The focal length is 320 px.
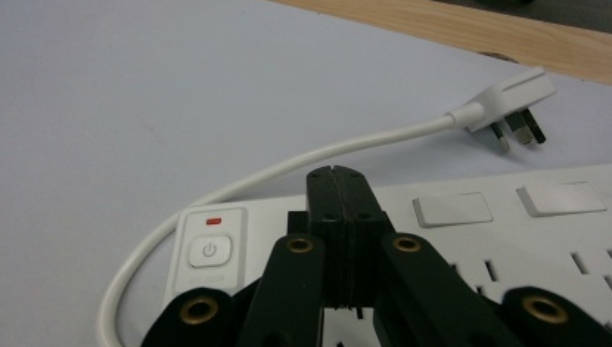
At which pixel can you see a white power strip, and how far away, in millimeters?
(509, 232), 127 millimeters

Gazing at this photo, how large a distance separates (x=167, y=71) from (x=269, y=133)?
0.394ft

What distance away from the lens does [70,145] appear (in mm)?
223

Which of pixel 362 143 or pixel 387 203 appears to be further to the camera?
pixel 362 143

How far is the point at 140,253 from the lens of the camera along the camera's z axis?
0.162m

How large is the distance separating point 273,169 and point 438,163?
0.093m

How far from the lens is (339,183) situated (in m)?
0.095

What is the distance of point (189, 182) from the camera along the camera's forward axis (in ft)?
0.631

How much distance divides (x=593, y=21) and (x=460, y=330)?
159.8cm

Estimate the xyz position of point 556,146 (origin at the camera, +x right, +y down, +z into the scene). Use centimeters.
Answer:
(13.9, -1.5, 17.7)

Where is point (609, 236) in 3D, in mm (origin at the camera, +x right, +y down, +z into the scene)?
(115, 24, 122)

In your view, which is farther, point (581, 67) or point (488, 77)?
point (581, 67)

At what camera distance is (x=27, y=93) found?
0.267 meters

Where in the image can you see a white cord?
(288, 169)

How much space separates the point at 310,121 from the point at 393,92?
0.200ft

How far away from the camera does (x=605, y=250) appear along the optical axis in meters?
0.119

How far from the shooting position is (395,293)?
0.063 metres

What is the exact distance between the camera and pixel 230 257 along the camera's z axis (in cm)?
13.2

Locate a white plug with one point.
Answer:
(509, 99)

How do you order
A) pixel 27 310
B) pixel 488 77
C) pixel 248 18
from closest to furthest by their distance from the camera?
pixel 27 310, pixel 488 77, pixel 248 18
